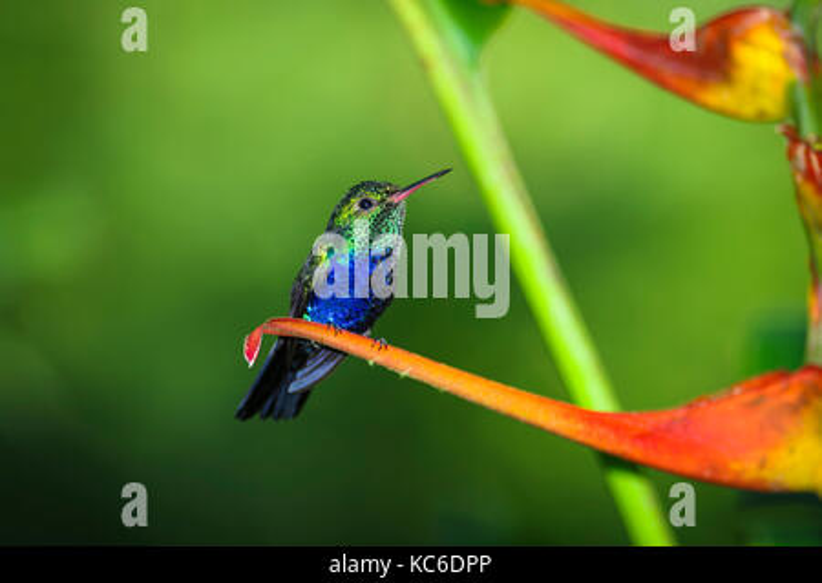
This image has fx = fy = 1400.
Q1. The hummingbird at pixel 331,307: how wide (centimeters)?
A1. 2.7 cm

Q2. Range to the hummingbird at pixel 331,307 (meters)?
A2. 0.427 m

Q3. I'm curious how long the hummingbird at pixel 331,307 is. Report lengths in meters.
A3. 0.092 m

